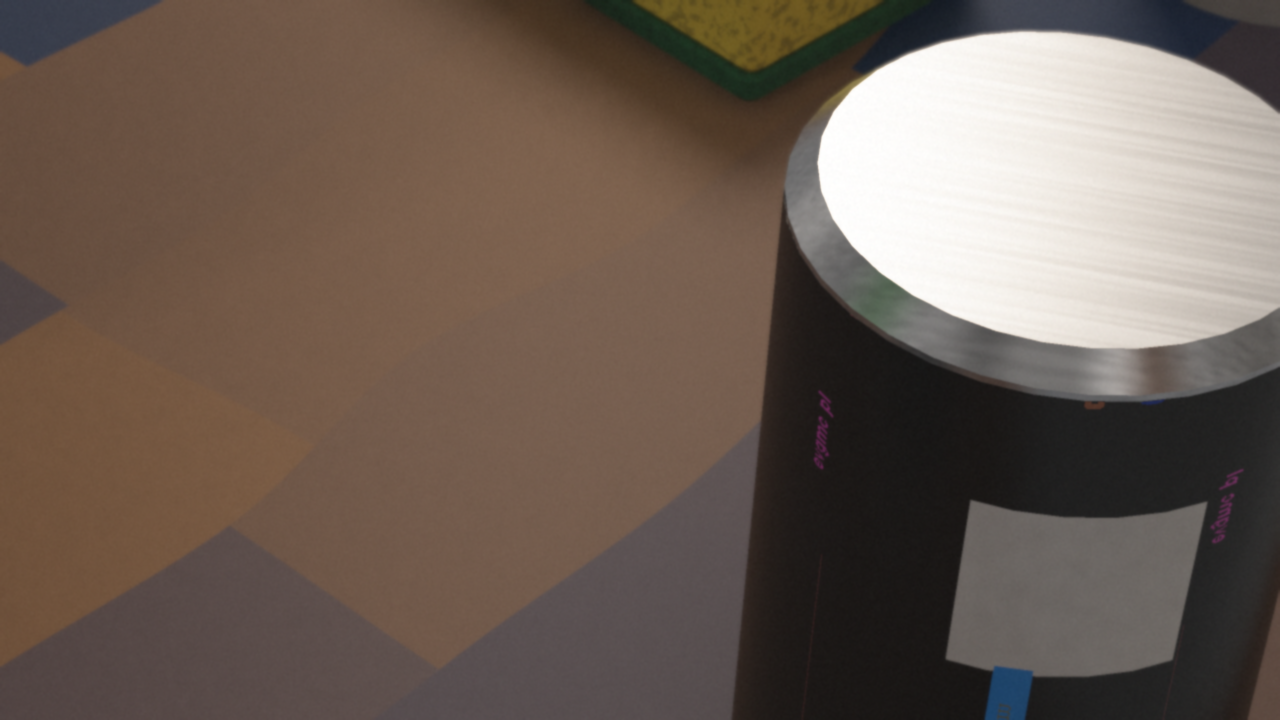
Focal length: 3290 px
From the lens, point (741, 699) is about 475 mm away.
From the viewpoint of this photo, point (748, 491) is 535 mm away.
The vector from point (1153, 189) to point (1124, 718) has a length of 70 mm.
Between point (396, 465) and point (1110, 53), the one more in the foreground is point (1110, 53).
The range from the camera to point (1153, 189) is 420 mm.
